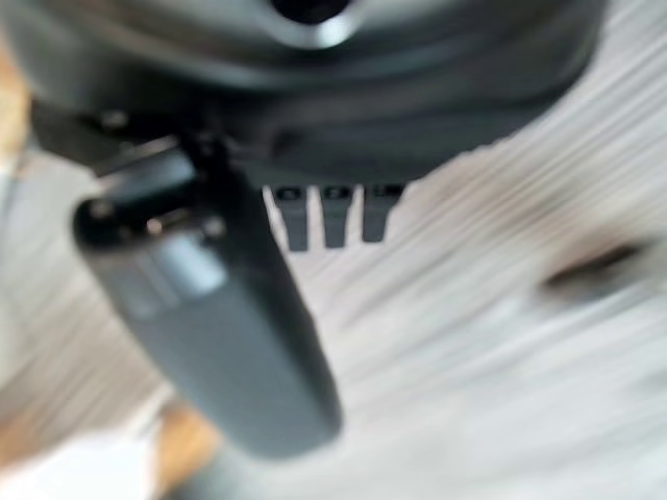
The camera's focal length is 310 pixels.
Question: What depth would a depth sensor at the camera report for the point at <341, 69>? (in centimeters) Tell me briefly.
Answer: The point at <341, 69> lies at roughly 4.7 centimetres from the camera.

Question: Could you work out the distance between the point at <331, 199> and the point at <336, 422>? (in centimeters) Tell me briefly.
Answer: The distance of the point at <331, 199> from the point at <336, 422> is about 7.4 centimetres.

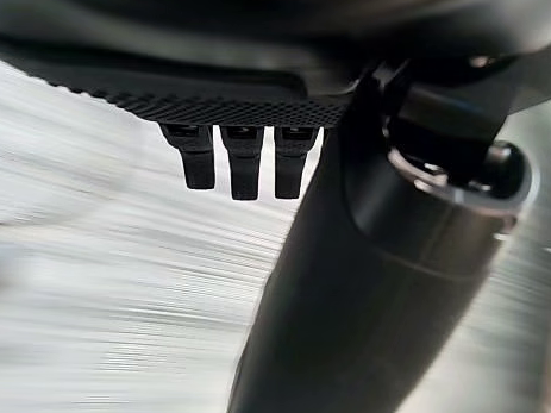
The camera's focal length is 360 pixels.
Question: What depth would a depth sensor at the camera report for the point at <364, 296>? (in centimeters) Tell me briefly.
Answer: The point at <364, 296> lies at roughly 7.4 centimetres from the camera.

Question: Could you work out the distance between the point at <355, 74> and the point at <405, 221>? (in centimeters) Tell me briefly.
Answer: The distance of the point at <355, 74> from the point at <405, 221> is about 2.8 centimetres.

